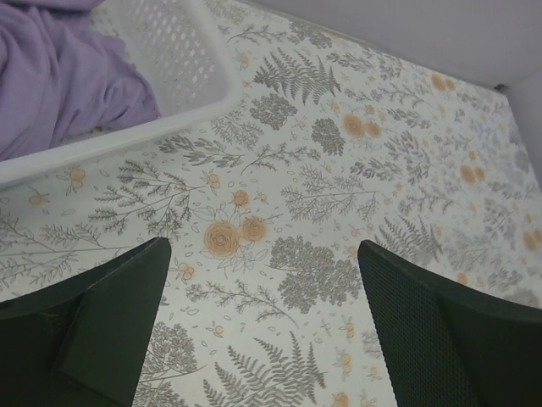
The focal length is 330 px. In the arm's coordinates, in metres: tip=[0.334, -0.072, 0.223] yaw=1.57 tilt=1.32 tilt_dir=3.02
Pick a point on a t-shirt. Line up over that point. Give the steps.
T-shirt: at (59, 80)
Going straight down, the gripper lands at: (171, 303)
Gap right in the image ~ -0.133 m
Gap up in the image ~ 0.184 m
Image right, in the arm's axes = (cos(yaw), sin(yaw)) = (cos(1.57), sin(1.57)) = (0.001, 1.000)
Image up, in the arm's axes = (-sin(yaw), cos(yaw)) = (-1.000, 0.001)
Move = gap right * image right + gap up * image up = -0.133 * (0.001, 1.000) + 0.184 * (-1.000, 0.001) = (-0.184, -0.133) m
Target = tip + move = (0.334, -0.072) + (-0.184, -0.133) = (0.150, -0.205) m
Distance to move = sqrt((-0.184)**2 + (-0.133)**2) = 0.227 m
Lined up to begin with (within 0.02 m)? 0.227 >= 0.02, so no
